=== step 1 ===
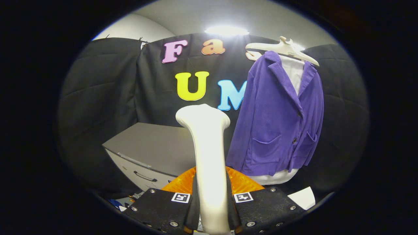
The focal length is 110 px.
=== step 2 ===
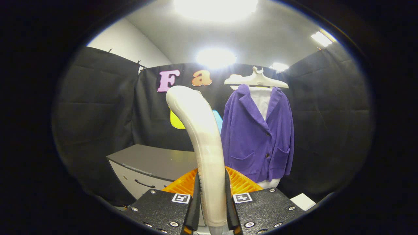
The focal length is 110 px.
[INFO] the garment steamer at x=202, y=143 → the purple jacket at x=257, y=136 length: 38.5 cm
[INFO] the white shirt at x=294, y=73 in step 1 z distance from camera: 28.0 cm
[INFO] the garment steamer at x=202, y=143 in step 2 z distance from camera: 11.3 cm
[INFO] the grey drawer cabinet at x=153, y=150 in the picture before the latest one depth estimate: 34.3 cm
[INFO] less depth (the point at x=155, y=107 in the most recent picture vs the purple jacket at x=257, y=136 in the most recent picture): the purple jacket at x=257, y=136 in the most recent picture
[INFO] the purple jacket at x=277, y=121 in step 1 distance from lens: 34.3 cm
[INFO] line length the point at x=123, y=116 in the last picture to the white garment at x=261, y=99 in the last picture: 125.1 cm
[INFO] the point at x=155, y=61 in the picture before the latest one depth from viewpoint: 79.9 cm
